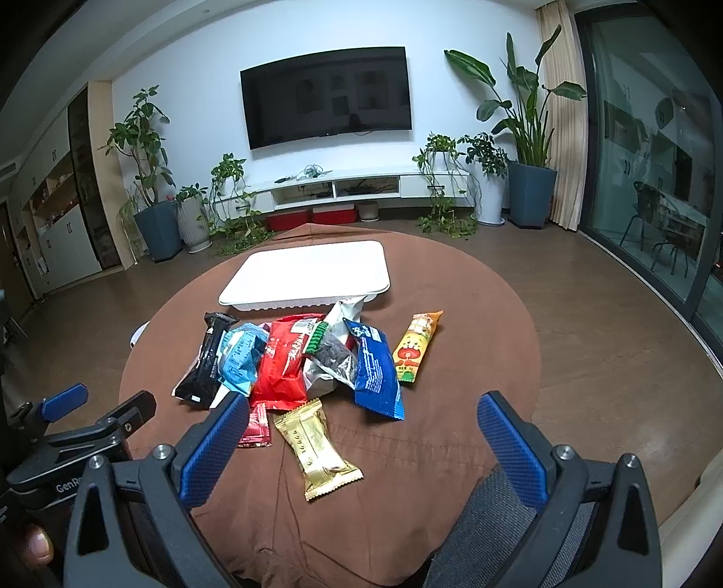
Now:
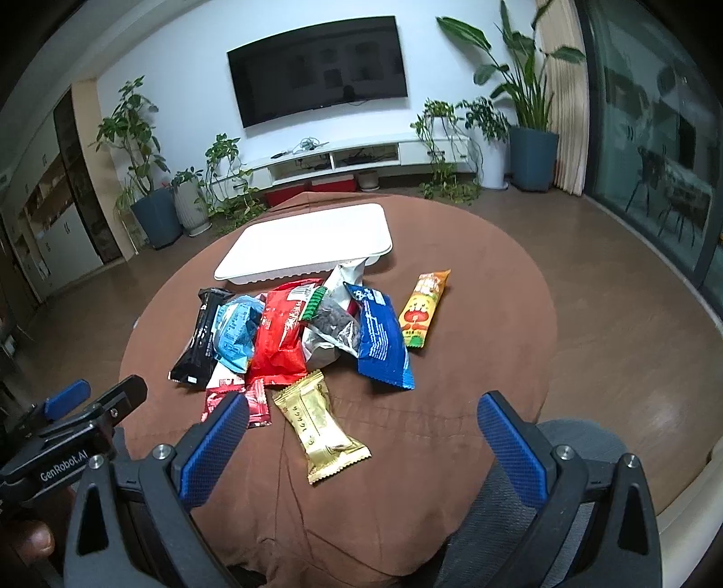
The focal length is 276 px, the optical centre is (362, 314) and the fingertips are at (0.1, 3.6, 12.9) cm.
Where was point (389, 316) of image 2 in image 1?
[384, 352]
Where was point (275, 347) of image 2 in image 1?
[279, 375]
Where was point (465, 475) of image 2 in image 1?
[449, 497]
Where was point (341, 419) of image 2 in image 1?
[337, 444]
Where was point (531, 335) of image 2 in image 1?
[518, 373]
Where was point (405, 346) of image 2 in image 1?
[397, 380]
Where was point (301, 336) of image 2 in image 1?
[303, 366]
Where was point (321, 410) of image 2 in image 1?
[320, 435]
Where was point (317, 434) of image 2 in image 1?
[315, 456]
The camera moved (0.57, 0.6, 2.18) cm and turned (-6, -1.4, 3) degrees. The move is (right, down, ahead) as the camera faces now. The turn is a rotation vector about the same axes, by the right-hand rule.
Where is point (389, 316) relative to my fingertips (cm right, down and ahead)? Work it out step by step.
Match in image 1: (384, 352)
Lens distortion: small
Corrected for the turn = (384, 352) rotated by (6, 1.4, -3) degrees = (392, 322)
Parallax in y = 322 - 316 = 6 px, too small to triangulate
Depth ≈ 21.8 cm
Right of the camera = (x - centre x) * depth / focal length = (389 - 362) * 21.8 / 276 = 2.1 cm
Down from the camera = (y - centre y) * depth / focal length = (316 - 314) * 21.8 / 276 = 0.2 cm
Offset = (right, down, depth) - fingertips = (2.1, 0.2, 21.8) - (0.1, 3.6, 12.9) = (2.0, -3.4, 8.9) cm
Between the fingers? no
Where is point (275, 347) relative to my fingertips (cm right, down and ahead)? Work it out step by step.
Match in image 1: (279, 375)
Lens distortion: small
Corrected for the turn = (279, 375) rotated by (6, 1.4, -3) degrees = (290, 349)
Parallax in x = 290 - 275 = 15 px
Pixels from centre = 290 - 362 = -72 px
Depth = (focal length * move right - pixels from centre * move ahead) / parallax = (276 * 0.57 - (-72) * 2.18) / 15 = (157.32 - (-156.96)) / 15 = 314.28 / 15 = 21.0 cm
Right of the camera ≈ -6.8 cm
Down from the camera ≈ 2.5 cm
Offset = (right, down, depth) - fingertips = (-6.8, 2.5, 21.0) - (0.1, 3.6, 12.9) = (-6.9, -1.1, 8.1) cm
Between the fingers? no
